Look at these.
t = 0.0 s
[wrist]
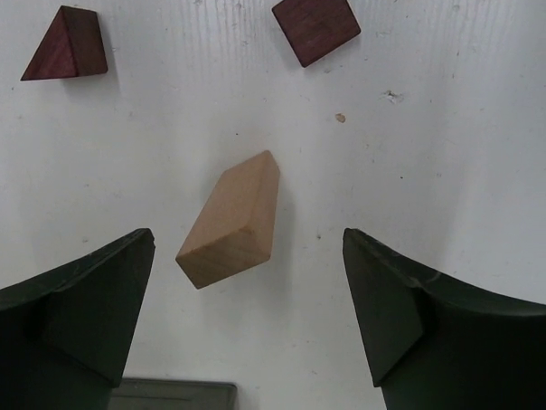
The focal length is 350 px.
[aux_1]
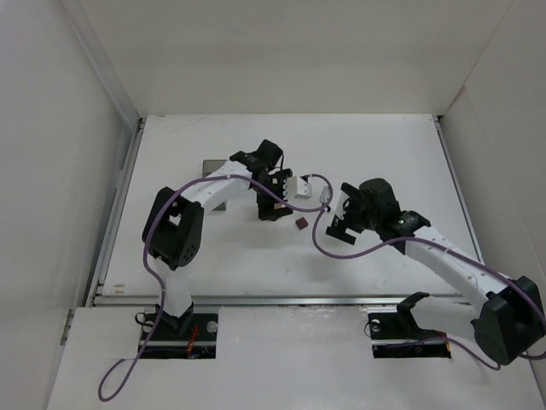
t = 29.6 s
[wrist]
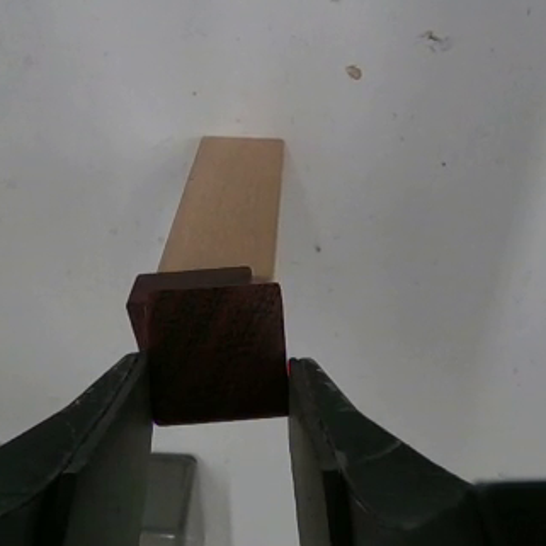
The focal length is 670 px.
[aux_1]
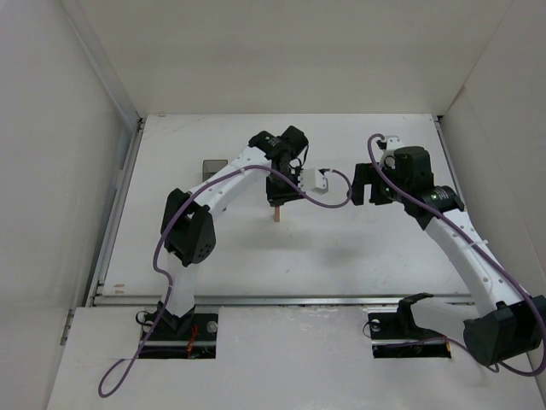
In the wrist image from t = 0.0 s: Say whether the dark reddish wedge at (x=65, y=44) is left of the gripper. Yes
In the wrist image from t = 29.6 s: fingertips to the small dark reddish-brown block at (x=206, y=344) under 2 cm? Yes
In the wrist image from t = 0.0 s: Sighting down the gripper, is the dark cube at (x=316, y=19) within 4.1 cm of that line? No
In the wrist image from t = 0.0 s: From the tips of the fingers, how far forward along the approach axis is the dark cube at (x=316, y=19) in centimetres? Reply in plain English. About 7.6 cm along the axis.
